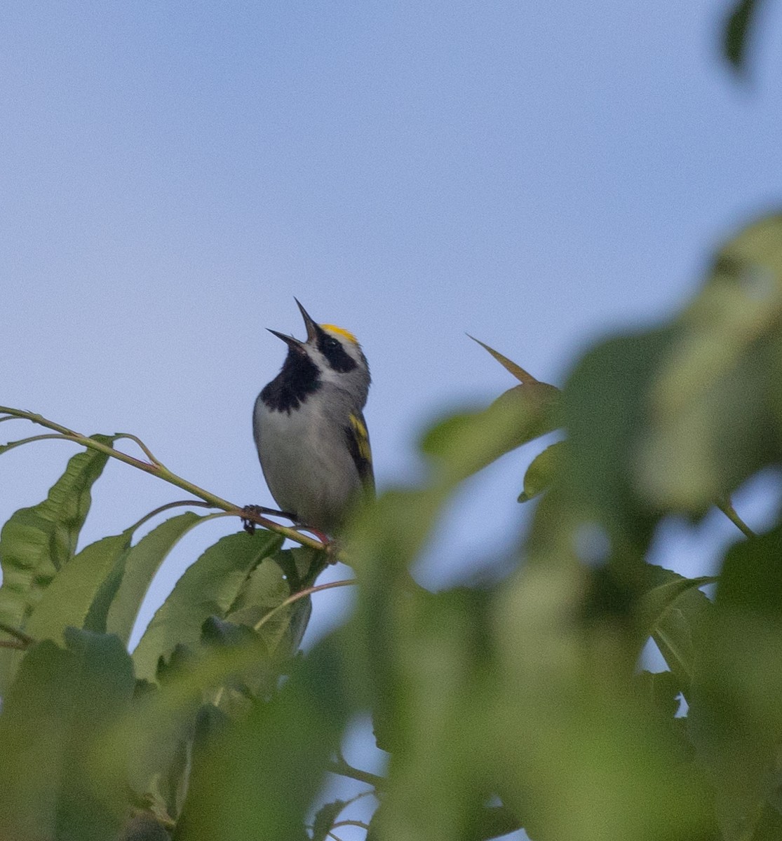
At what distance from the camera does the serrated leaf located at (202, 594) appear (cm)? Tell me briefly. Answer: About 60.5 cm from the camera.
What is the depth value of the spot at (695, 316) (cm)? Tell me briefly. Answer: Somewhere near 37.6 cm.
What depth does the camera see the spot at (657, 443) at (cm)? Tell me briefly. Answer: 36.7 cm, roughly.
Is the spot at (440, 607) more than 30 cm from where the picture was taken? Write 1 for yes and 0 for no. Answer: 1
